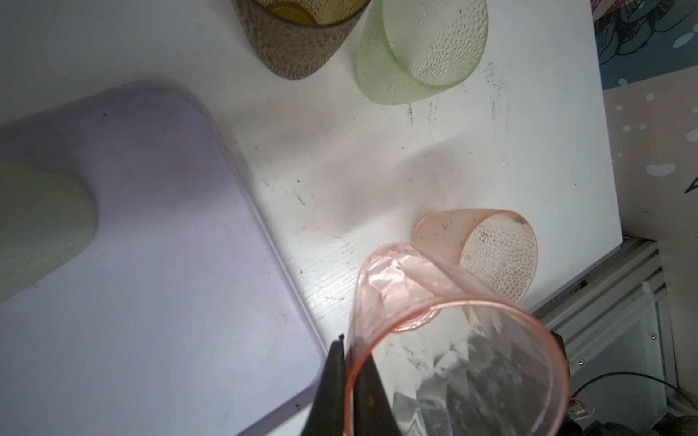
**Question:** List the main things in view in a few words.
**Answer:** plastic cups, purple tray, white table, gripper

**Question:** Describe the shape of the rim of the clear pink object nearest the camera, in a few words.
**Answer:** round

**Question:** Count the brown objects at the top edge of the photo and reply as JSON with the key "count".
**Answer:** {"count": 1}

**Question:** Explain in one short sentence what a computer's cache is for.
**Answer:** A cache keeps frequently used data close at hand so it can be accessed faster.

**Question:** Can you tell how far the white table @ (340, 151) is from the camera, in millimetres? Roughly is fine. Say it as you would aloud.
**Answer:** two hundred twelve millimetres

